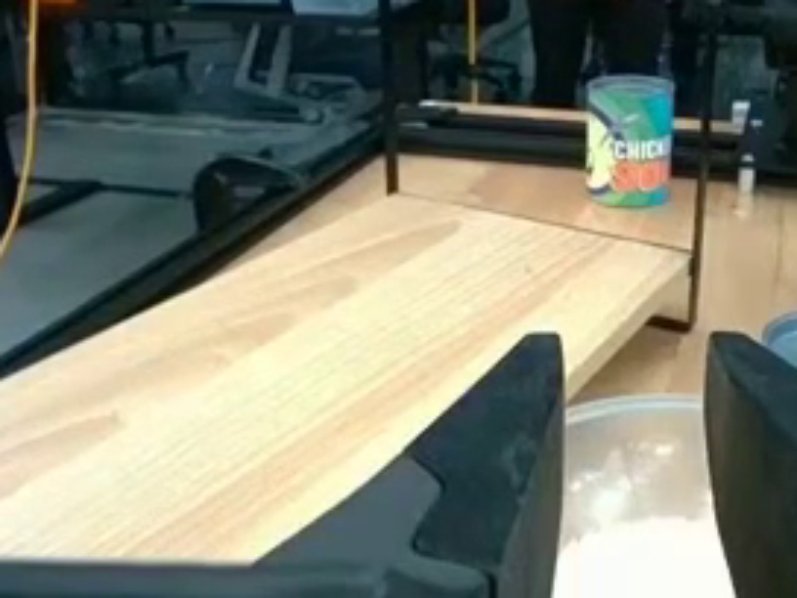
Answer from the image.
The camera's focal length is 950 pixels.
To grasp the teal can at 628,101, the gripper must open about 6.1 cm.
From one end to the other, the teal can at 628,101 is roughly 9.3 cm.
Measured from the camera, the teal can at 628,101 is 66.4 cm away.
